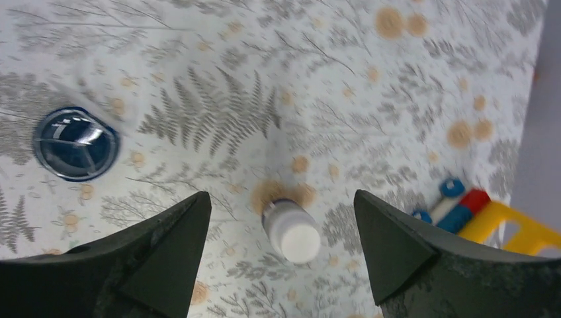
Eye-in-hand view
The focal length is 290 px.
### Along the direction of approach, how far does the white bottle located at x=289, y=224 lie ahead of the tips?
Roughly 4.5 centimeters ahead of the tips.

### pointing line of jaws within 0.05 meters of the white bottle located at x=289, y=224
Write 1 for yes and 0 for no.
0

